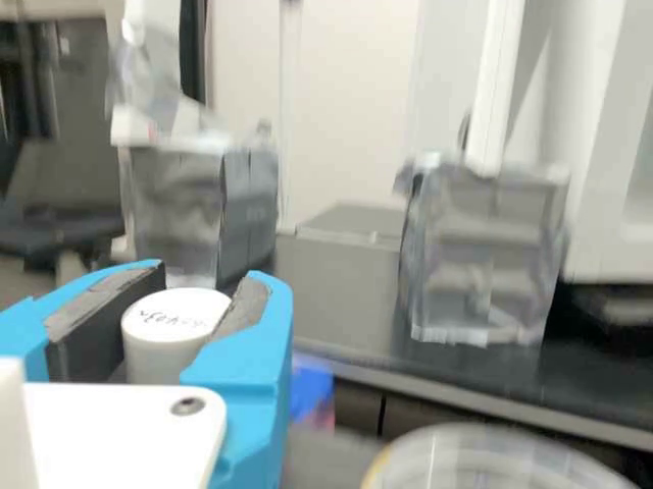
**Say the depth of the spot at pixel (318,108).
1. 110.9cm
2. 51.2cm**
1

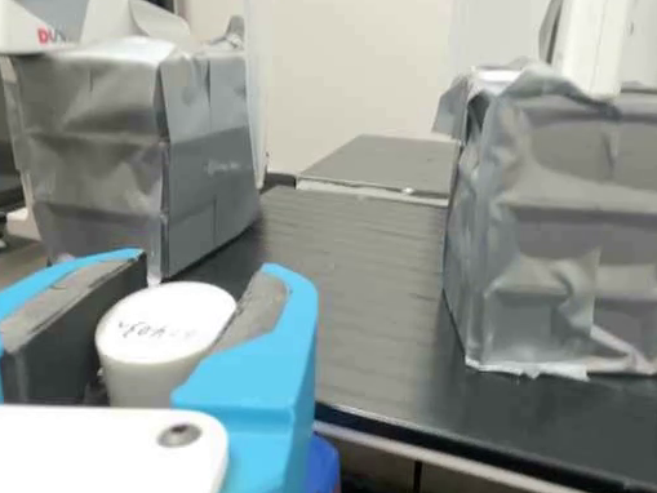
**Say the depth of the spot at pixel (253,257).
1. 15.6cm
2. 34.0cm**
2

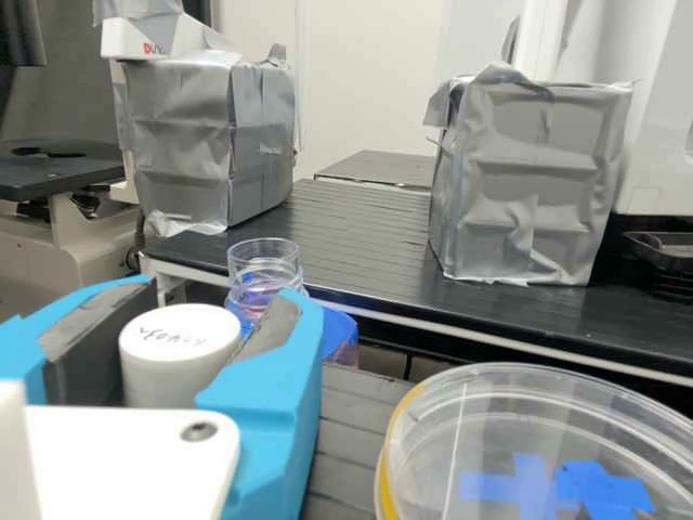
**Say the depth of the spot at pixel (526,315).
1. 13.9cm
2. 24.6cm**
2

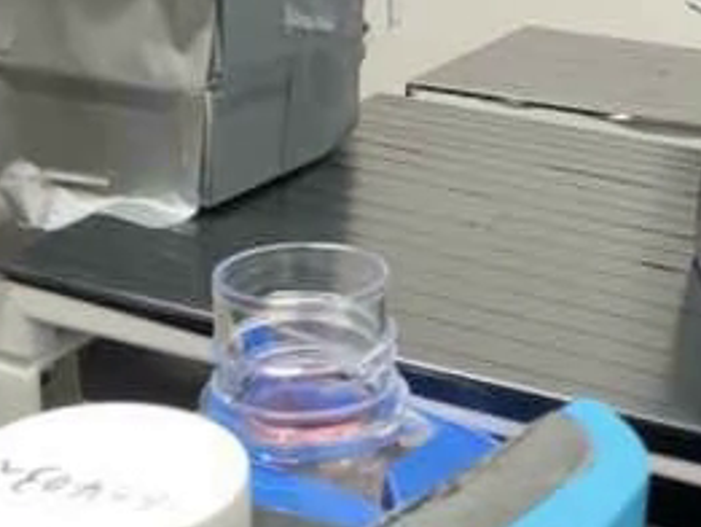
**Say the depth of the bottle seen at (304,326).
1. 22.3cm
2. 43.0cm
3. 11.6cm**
1

